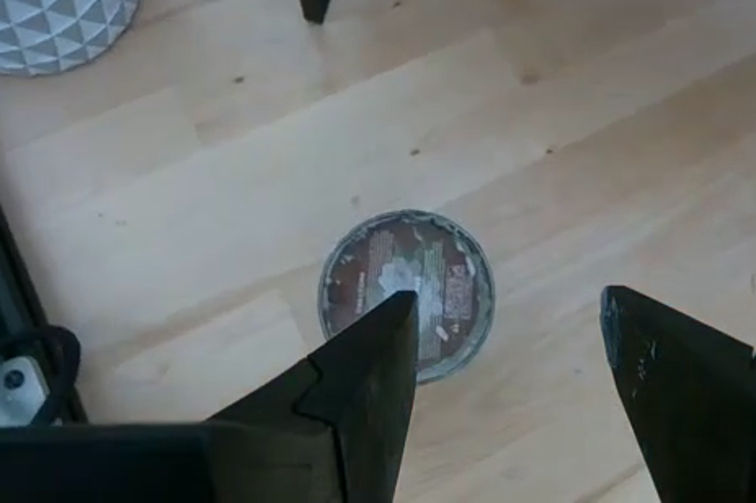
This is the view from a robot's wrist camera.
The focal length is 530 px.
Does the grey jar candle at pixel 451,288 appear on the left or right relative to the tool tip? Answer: Left.
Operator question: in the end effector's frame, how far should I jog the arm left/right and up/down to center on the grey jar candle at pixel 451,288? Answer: Left 1.3 cm; down 5.4 cm.
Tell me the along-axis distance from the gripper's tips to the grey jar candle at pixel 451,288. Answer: About 11.1 cm.
